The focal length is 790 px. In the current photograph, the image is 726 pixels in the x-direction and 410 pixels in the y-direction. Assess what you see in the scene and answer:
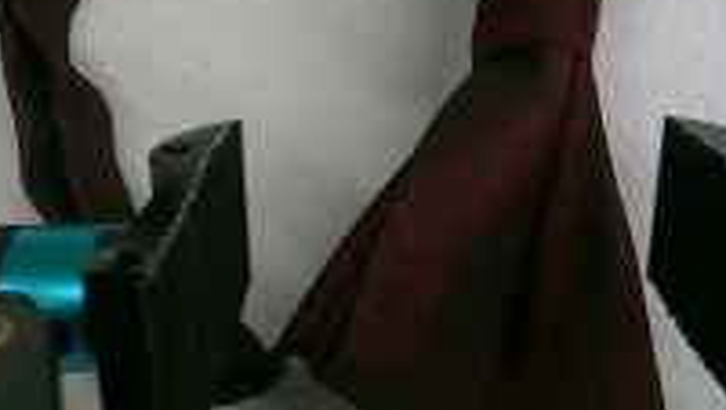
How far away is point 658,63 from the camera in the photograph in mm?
135

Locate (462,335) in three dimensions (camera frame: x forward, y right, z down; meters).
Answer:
(0.089, 0.011, 0.014)

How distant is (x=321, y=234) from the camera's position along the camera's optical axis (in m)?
0.126

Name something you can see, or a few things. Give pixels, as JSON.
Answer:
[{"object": "dark red bow tie", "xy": [510, 165]}]

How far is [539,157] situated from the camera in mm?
88

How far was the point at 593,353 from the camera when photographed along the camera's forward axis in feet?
0.291

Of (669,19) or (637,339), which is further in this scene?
(669,19)

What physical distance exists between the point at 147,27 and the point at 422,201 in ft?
0.237

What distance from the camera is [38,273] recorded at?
0.068 m

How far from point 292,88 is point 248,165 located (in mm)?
15

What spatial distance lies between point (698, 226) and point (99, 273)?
0.062m

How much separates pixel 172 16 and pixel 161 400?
87 millimetres

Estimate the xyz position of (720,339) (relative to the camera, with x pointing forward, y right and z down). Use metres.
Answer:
(0.082, 0.037, 0.014)

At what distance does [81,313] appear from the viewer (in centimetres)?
6.7

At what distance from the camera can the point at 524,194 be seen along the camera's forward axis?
0.088 metres

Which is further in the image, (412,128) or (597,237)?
(412,128)

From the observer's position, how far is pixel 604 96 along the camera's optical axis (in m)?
0.133

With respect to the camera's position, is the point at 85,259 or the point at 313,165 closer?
the point at 85,259
